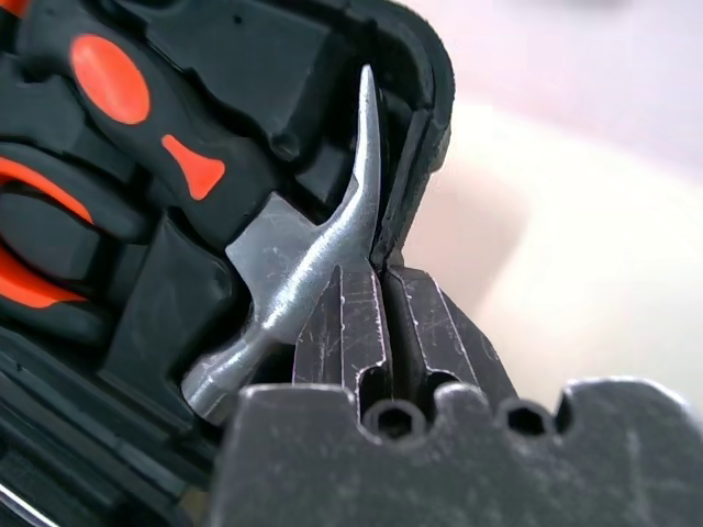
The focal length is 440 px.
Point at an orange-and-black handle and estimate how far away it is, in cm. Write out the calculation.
Location: (221, 178)
Endpoints: (113, 140), (177, 74)
Apparent size = √((177 - 113)² + (140 - 74)²) = 92 px
True size ≈ 2.1 cm
Distance = focal length × true size / apparent size = 440 × 2.1 / 92 = 10.0 cm
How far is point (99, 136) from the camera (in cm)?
10.6
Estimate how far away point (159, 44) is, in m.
0.10
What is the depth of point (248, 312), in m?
0.10
